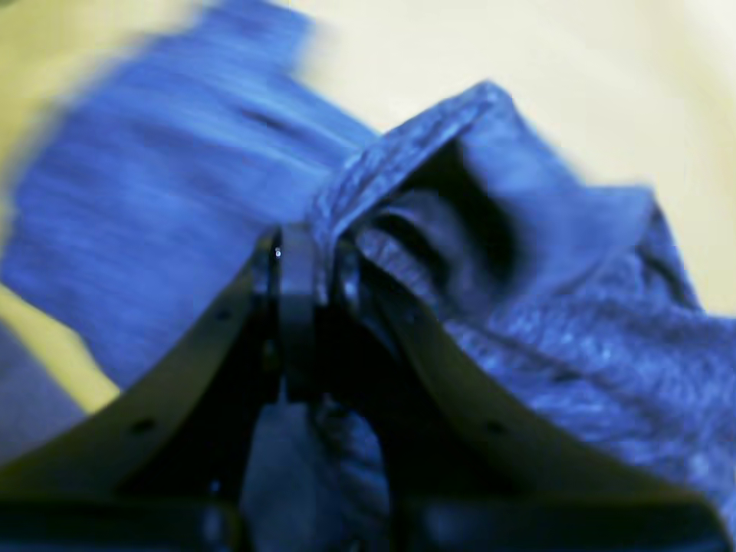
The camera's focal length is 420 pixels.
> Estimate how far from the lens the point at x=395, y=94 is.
17.7 cm
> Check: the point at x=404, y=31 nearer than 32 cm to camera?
yes
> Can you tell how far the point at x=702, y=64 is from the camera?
17.7 cm
